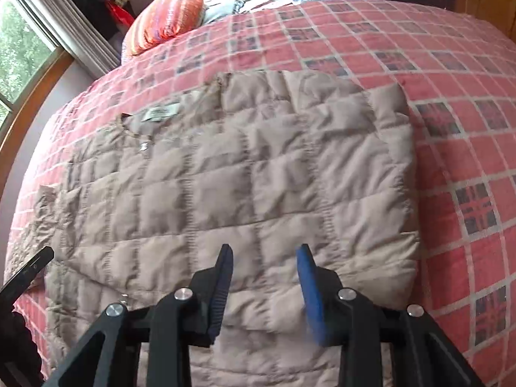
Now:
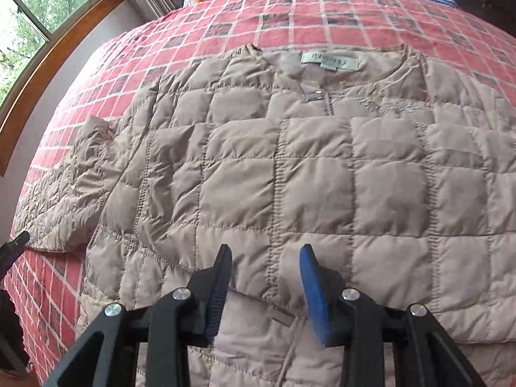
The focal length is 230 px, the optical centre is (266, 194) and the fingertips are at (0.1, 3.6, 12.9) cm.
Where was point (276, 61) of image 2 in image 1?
[130, 125]
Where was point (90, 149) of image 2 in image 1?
[41, 209]
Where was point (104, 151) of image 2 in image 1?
[48, 210]
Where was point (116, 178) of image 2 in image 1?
[55, 227]
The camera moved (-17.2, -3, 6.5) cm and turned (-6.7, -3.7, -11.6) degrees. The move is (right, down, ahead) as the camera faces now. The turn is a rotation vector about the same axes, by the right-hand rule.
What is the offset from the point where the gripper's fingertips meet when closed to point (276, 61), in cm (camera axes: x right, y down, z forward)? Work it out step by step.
In image 1: (130, 125)
Lens distortion: too large to triangulate
Estimated depth ~ 23.0 cm
Right of the camera ~ 1.2 cm
Down from the camera ~ -15.1 cm
From the fingertips = (right, down, depth) - fingertips = (1.2, -15.1, 23.0) - (0.1, 3.6, 12.9) = (1.1, -18.7, 10.1) cm
Would closing now pinch that exact spot? no
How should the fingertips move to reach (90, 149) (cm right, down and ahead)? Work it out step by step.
In image 1: (41, 209)
Lens distortion: too large to triangulate
Estimated depth ~ 23.2 cm
Right of the camera ~ -22.9 cm
Down from the camera ~ -6.0 cm
From the fingertips = (right, down, depth) - fingertips = (-22.9, -6.0, 23.2) - (0.1, 3.6, 12.9) = (-23.0, -9.6, 10.3) cm
Would closing now pinch that exact spot? no
